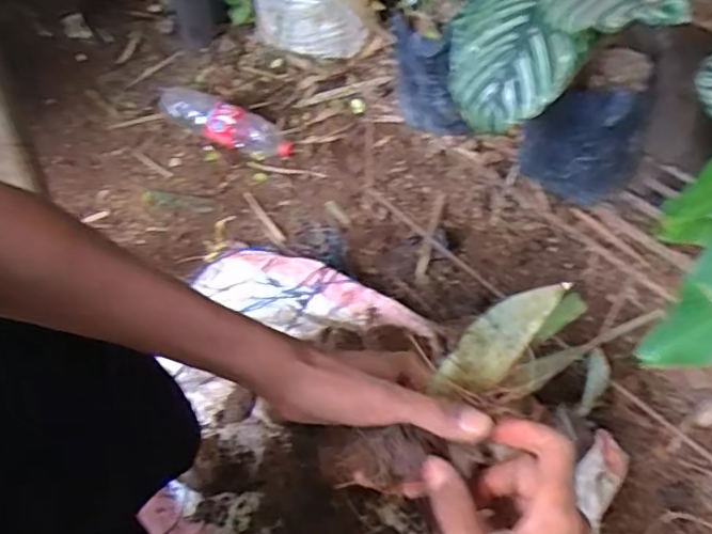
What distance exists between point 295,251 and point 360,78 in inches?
25.19

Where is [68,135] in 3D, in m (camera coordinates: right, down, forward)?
(-0.618, -0.284, 1.309)

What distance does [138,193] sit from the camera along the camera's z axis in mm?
1227

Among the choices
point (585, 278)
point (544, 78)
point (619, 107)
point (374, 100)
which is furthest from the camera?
point (374, 100)

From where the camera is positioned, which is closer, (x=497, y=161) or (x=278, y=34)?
(x=497, y=161)

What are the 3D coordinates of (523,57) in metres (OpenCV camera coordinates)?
(0.167, -0.209, 0.604)

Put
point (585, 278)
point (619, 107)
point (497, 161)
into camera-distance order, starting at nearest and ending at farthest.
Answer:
point (619, 107), point (585, 278), point (497, 161)

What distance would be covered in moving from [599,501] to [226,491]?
47.2 cm

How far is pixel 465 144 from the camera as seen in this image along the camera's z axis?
132.5cm

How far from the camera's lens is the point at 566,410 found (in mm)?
846

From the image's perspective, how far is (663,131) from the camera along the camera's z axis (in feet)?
3.84

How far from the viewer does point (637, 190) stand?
87.3 centimetres

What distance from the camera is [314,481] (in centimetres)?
81.4

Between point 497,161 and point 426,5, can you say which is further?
point 497,161

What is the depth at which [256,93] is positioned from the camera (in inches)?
58.87

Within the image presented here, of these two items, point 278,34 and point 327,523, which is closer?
point 327,523

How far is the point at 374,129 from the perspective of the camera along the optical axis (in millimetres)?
1426

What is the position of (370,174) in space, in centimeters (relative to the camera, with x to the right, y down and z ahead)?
(3.2, -19.6, 129.0)

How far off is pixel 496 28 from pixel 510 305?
13.50 inches

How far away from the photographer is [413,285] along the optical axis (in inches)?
42.97

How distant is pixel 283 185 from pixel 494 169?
46.3 centimetres

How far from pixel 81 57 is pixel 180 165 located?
17.71 inches

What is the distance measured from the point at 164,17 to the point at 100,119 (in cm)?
48.6
